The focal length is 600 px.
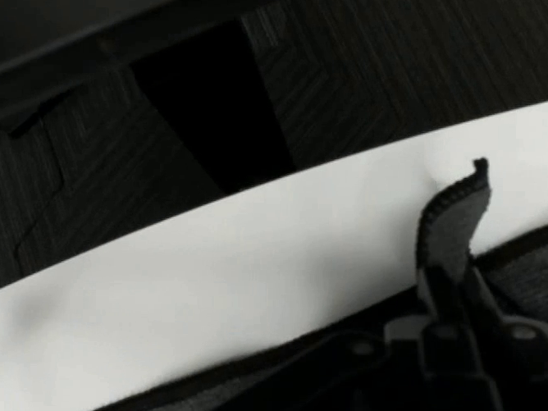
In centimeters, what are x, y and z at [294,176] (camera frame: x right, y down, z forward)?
(0.8, -1.0, 21.9)

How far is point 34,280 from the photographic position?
0.22 m

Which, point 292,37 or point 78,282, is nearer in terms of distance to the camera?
point 78,282

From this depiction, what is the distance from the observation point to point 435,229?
16.4 cm

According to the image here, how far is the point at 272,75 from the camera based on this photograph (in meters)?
1.07

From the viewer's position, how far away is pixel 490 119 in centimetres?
21.3

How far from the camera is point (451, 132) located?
0.702 feet

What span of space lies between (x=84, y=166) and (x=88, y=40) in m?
0.98

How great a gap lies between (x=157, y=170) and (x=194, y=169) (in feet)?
0.21

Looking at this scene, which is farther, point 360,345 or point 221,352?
point 221,352

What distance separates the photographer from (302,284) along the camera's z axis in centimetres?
20.7

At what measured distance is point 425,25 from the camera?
1.05 m

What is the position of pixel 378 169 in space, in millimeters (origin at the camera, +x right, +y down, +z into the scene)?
(38, -13, 215)

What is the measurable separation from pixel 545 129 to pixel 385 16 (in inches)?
36.26

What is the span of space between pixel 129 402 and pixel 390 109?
879 mm

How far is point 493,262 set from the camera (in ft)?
0.64

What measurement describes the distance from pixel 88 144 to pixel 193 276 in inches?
36.78

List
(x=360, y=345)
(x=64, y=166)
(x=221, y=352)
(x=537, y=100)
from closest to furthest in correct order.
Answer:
(x=360, y=345), (x=221, y=352), (x=537, y=100), (x=64, y=166)

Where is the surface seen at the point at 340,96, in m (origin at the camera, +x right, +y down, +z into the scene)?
(0.116, -0.187, 1.037)

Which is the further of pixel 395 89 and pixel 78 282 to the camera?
pixel 395 89

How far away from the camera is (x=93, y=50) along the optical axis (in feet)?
0.46

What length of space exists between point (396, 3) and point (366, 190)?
3.121ft

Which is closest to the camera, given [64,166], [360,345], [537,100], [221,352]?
[360,345]
